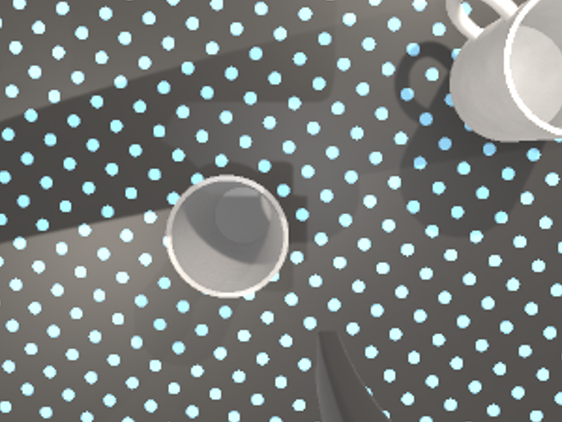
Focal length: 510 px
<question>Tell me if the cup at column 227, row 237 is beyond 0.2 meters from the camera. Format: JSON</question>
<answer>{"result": true}</answer>
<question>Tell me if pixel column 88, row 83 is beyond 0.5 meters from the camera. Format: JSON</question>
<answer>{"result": false}</answer>
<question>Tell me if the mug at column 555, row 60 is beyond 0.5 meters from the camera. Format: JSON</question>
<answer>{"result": false}</answer>
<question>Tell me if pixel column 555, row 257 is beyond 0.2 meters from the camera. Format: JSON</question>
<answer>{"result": true}</answer>
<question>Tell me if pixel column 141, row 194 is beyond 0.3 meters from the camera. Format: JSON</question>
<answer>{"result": true}</answer>
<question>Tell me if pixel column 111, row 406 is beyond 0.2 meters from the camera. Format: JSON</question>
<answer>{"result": true}</answer>
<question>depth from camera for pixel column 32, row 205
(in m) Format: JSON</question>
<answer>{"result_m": 0.403}</answer>
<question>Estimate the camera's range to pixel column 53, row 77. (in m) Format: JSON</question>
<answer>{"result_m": 0.391}</answer>
